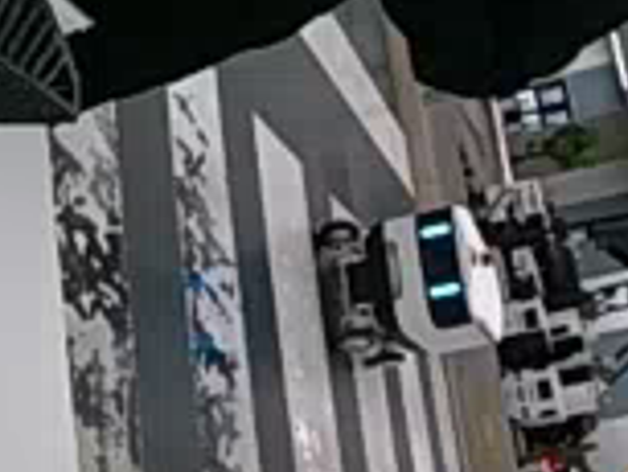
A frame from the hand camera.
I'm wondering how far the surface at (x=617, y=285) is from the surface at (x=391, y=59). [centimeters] 607.8 centimeters
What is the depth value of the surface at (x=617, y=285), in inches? 462.3 inches
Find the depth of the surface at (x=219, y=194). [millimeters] 3117 millimeters
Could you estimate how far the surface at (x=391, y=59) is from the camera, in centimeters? 719.8 centimeters
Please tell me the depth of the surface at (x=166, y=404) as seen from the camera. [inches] 94.0 inches
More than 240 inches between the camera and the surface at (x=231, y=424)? no
